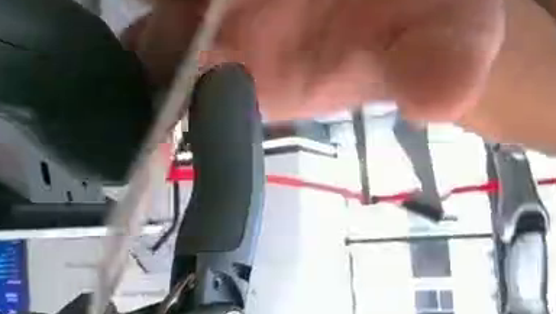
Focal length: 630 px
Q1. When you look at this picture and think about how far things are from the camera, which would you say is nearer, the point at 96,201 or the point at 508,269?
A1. point at 96,201

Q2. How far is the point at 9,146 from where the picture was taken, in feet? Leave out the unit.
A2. 3.9

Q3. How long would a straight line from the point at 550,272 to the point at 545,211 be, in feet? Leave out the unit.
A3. 0.5

